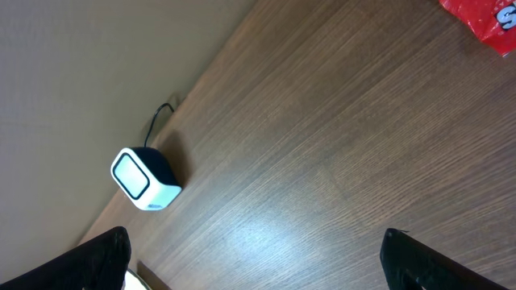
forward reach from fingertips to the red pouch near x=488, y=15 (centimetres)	22
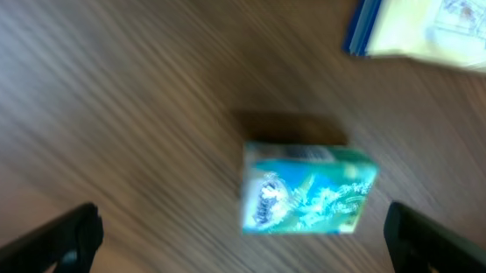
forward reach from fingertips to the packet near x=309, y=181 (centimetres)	5
